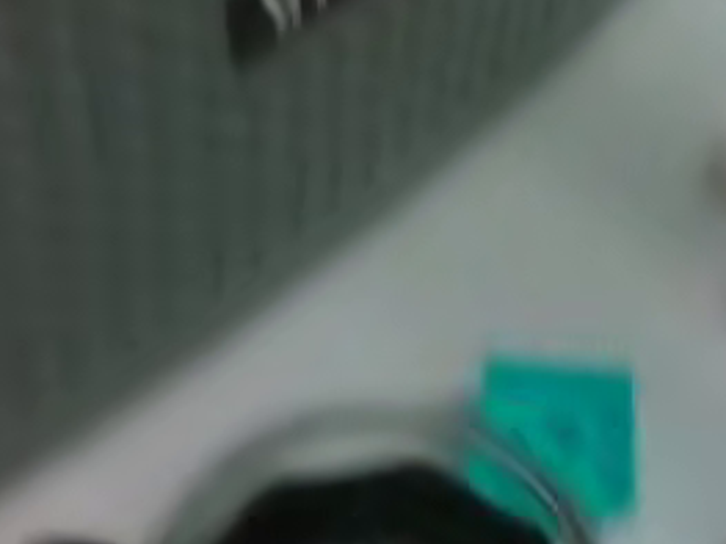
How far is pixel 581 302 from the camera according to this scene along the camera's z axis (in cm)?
36.3

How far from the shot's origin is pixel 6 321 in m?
0.278

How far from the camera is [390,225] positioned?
0.372 metres

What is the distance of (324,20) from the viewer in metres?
0.286

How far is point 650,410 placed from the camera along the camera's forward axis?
348mm

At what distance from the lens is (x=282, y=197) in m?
0.314

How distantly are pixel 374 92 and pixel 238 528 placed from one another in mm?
85

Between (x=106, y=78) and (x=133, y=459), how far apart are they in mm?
104

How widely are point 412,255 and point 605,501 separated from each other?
75mm

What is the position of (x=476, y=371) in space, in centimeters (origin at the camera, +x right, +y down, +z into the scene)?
(2.4, 2.1, 35.1)

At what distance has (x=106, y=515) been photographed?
0.327 m

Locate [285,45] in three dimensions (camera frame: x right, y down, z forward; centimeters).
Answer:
(-1.3, -3.7, 28.2)

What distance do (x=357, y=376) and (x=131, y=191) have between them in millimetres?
87

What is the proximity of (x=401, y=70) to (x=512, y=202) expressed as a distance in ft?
0.224

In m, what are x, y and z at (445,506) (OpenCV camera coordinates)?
(0.015, 0.042, 0.302)

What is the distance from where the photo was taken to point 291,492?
29.6cm

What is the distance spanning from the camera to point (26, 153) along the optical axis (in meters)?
0.251

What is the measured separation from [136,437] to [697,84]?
16.2 centimetres
